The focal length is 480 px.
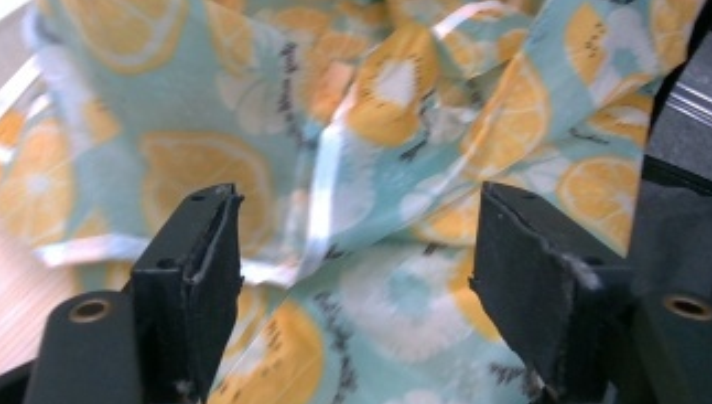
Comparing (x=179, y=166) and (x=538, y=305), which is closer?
(x=538, y=305)

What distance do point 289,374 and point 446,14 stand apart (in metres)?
0.181

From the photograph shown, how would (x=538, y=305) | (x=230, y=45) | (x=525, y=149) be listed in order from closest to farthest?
(x=538, y=305), (x=230, y=45), (x=525, y=149)

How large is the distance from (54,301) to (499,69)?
195mm

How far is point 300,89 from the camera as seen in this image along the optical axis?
0.516 ft

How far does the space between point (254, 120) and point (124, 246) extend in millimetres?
60

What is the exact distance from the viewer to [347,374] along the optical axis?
0.491 feet

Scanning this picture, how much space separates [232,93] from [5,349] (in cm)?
11.9

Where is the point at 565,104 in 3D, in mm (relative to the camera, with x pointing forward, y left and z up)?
(192, -82, 38)

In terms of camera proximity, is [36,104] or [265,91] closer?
[265,91]

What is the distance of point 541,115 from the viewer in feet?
0.623

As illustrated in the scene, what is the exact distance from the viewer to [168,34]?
0.446ft

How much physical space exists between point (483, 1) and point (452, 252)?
0.476ft

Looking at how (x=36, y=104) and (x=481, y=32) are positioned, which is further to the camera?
(x=481, y=32)

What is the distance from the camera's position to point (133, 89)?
142 mm

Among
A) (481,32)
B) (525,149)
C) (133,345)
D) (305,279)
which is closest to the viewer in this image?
(133,345)

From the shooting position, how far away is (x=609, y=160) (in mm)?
198

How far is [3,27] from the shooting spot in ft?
0.602

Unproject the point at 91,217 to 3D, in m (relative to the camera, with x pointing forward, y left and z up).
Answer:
(0.155, 0.089, -0.005)

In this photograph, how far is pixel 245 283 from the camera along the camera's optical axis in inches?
6.31

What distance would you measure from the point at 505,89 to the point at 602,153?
0.165 ft

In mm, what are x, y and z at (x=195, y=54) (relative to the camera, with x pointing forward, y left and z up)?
(140, 49, 45)

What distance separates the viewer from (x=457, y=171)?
0.177m
